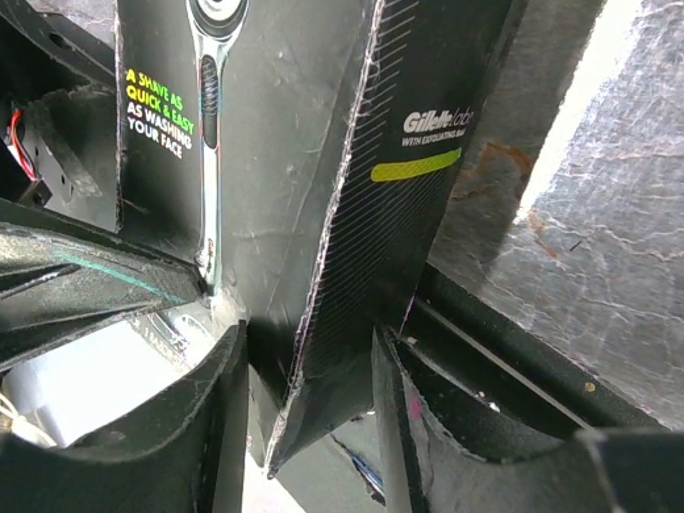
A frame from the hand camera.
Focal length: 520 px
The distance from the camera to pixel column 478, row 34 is 10.0 centimeters.
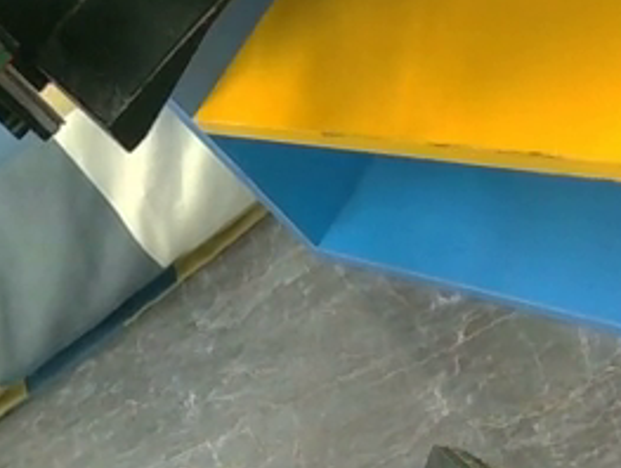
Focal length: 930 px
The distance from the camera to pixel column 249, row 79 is 52.6 centimeters.
